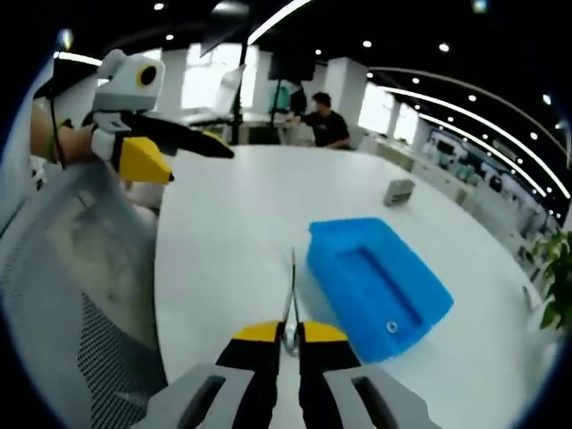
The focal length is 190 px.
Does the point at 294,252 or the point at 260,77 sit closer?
the point at 294,252

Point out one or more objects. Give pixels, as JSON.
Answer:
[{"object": "tweezers", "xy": [292, 281]}]

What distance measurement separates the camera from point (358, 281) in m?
0.22

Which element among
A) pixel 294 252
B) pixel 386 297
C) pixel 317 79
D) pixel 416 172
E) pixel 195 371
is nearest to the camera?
pixel 195 371

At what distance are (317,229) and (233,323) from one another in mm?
138

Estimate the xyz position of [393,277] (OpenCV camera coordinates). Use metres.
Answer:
(0.144, 0.068, 0.227)

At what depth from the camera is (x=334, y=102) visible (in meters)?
3.10

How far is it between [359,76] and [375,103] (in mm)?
1524

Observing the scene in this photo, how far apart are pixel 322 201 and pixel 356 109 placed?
398.0 centimetres

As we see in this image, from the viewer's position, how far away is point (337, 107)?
121.67 inches

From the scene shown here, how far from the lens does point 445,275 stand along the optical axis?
25.3cm

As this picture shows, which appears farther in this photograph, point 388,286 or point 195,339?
point 388,286

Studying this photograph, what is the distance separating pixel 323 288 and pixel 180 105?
4.26 metres

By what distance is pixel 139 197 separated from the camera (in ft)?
2.13

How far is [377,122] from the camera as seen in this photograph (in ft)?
14.10

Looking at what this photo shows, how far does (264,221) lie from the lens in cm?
30.3

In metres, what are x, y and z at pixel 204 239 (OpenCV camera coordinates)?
(-0.118, 0.016, 0.245)

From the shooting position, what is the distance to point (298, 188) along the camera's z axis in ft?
1.41
